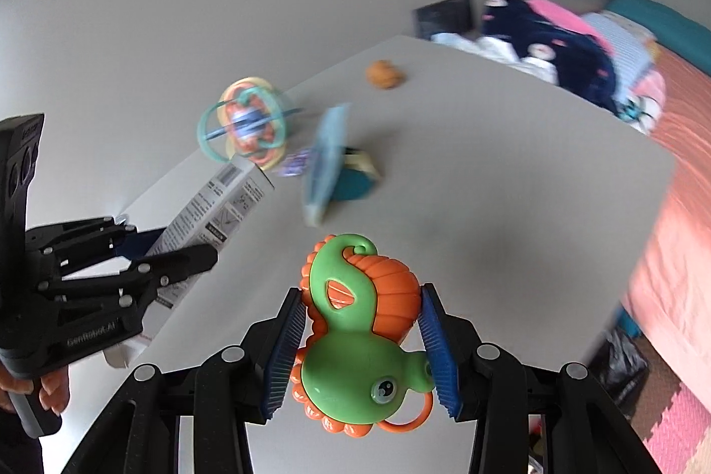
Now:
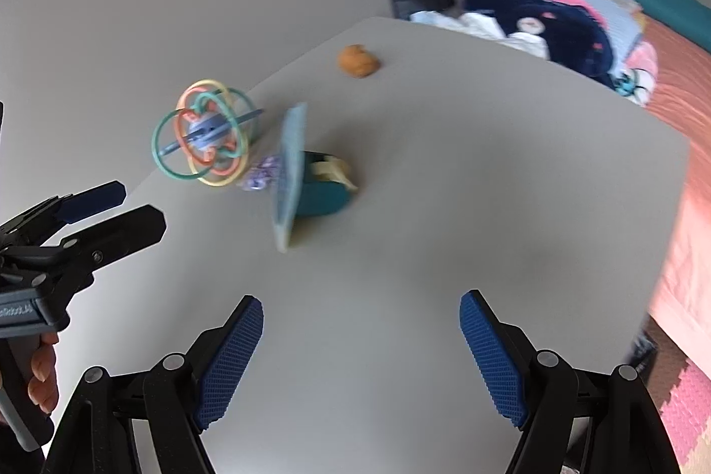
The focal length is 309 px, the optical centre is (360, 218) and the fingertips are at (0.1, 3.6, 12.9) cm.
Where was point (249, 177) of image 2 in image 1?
[284, 165]
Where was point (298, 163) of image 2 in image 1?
[334, 156]
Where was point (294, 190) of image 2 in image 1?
[329, 178]
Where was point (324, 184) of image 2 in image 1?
[350, 172]
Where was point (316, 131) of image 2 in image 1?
[350, 130]
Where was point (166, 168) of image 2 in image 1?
[210, 150]
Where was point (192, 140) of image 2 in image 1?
[235, 129]
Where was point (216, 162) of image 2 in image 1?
[255, 150]
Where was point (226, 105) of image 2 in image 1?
[271, 100]
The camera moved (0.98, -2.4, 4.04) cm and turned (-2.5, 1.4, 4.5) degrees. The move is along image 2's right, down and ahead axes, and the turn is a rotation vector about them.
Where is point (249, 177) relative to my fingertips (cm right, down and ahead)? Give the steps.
Match in image 1: (284, 165)
Lens distortion: too large to triangulate
Depth ≈ 25.8 cm
Right of the camera ≈ -9.8 cm
Down from the camera ≈ -3.6 cm
Offset = (right, down, depth) - fingertips = (-9.8, -3.6, 25.8) - (0.1, 3.6, 12.9) = (-9.9, -7.2, 12.9) cm
If I closed now, would that point be between the fingertips? no
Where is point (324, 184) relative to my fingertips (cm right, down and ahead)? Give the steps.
Match in image 1: (350, 172)
Lens distortion: small
With the camera's turn undone = (350, 172) rotated by (2.5, -1.4, -4.5) degrees = (338, 159)
Shift in y = 159 - 184 = -25 px
Pixels from centre = 159 - 218 = -59 px
Depth = (focal length · move down - pixels from centre · move ahead) / shift = (309 · (-2.4) - (-59) · 4.04) / (-25) = (-741.6 - (-238.36)) / (-25) = -503.24 / (-25) = 20.1 cm
Right of the camera = (x - centre x) · depth / focal length = (324 - 360) · 20.1 / 309 = -2.3 cm
Down from the camera = (y - centre y) · depth / focal length = (184 - 218) · 20.1 / 309 = -2.2 cm
Offset = (right, down, depth) - fingertips = (-2.3, -2.2, 20.1) - (0.1, 3.6, 12.9) = (-2.4, -5.8, 7.2) cm
If I closed now, would that point be between the fingertips? no
